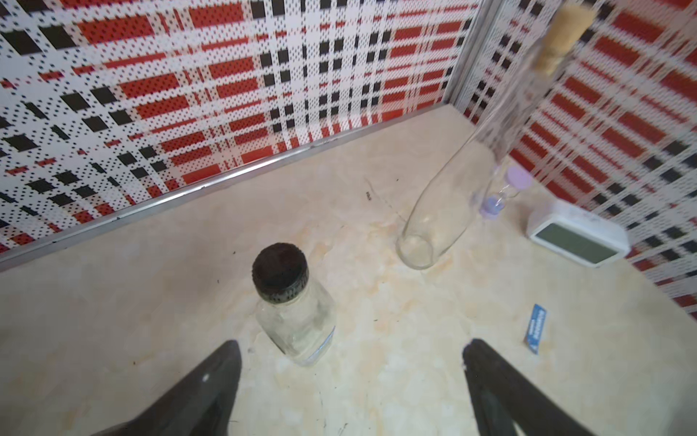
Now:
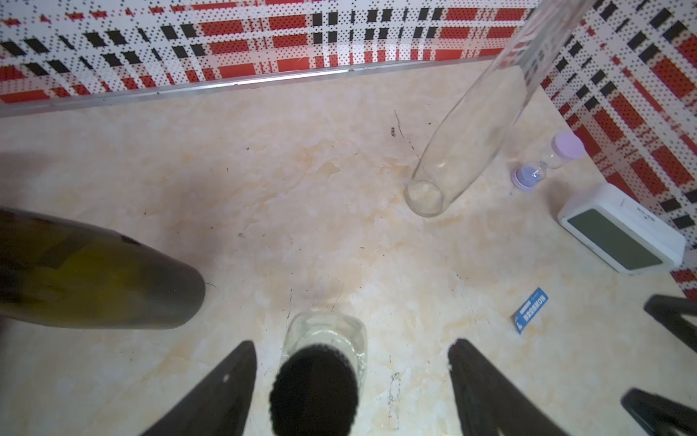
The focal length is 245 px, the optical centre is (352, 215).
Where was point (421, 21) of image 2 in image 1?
[365, 94]
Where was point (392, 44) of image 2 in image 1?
[344, 116]
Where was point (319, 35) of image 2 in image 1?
[278, 125]
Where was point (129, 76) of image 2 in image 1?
[82, 210]
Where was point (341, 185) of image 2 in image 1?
[337, 262]
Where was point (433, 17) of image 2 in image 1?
[374, 90]
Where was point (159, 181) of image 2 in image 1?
[143, 319]
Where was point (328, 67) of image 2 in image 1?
[290, 148]
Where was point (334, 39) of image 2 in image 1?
[292, 125]
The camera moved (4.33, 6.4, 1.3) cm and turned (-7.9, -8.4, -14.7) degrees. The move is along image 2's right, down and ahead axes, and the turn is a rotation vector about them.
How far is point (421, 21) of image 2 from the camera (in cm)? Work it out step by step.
Same point in image 1: (365, 94)
Lens distortion: small, but non-square pixels can throw off triangulation
Depth by eye ≈ 51.4 cm
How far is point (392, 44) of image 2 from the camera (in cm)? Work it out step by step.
Same point in image 1: (344, 116)
Lens distortion: small, but non-square pixels can throw off triangulation
Depth by eye ≈ 54.4 cm
